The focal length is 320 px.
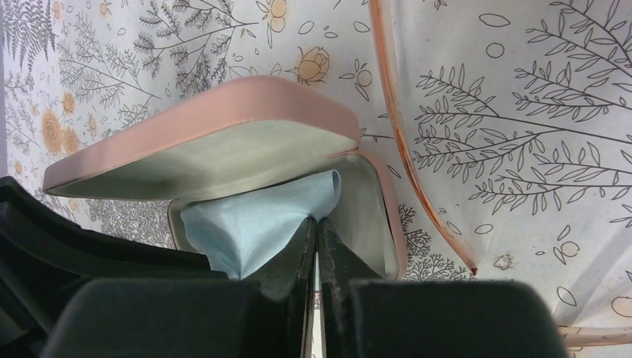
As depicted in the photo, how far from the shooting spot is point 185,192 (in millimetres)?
201

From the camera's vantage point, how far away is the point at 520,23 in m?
0.12

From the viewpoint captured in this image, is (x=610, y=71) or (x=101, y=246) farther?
(x=101, y=246)

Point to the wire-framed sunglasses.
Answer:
(405,160)

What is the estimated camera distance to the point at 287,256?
0.315 ft

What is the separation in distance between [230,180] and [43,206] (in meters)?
0.09

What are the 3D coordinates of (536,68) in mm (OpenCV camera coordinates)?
(81, -43, 119)

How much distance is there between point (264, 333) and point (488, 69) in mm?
129

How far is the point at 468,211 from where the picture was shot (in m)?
0.14

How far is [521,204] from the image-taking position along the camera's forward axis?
12.9 centimetres

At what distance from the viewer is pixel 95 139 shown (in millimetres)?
292

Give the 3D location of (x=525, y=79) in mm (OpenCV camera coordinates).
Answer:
(79, -39, 122)

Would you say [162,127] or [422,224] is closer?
[162,127]

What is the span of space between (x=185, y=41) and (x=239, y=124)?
0.15 metres

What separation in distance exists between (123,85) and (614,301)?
32.2 cm

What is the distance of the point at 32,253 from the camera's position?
0.380ft

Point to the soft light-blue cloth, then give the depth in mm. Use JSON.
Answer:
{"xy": [253, 220], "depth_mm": 188}

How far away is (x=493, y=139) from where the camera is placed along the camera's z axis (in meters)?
0.13

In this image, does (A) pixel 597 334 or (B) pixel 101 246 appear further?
(B) pixel 101 246
